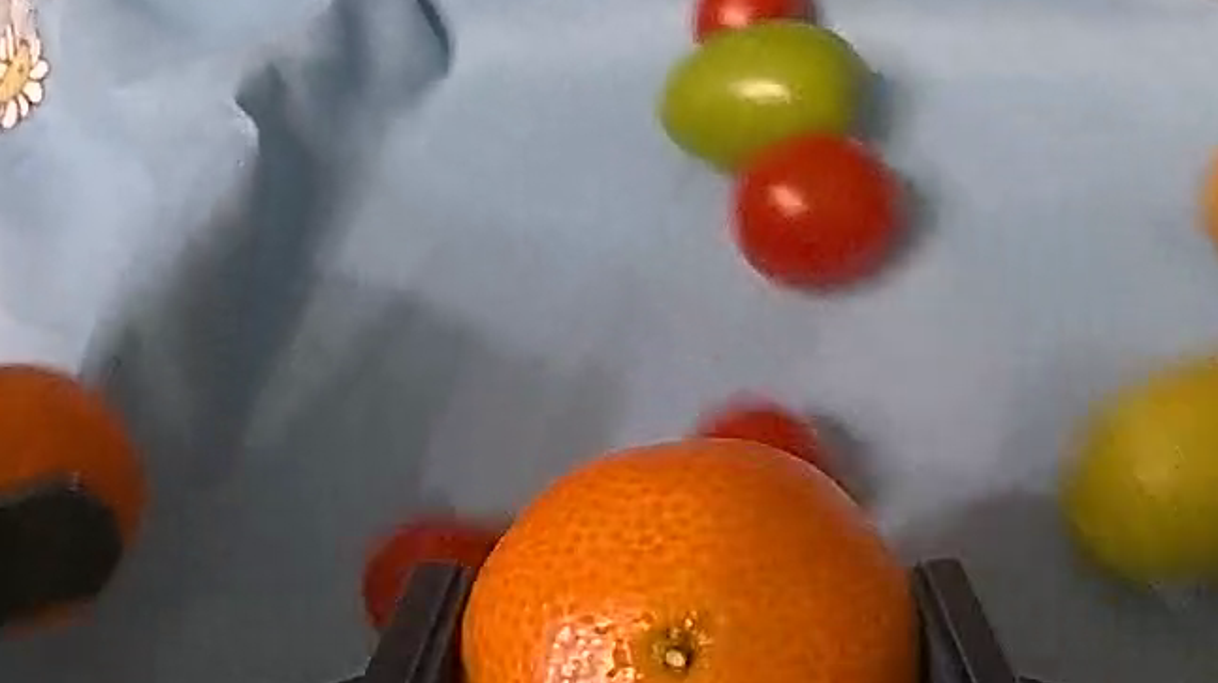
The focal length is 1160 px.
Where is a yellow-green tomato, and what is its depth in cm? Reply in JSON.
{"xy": [765, 83], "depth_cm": 23.0}
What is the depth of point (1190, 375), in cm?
16.4
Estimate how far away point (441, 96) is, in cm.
29.3
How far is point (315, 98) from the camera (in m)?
0.273
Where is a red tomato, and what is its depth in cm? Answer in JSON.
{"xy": [816, 211], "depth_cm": 21.1}
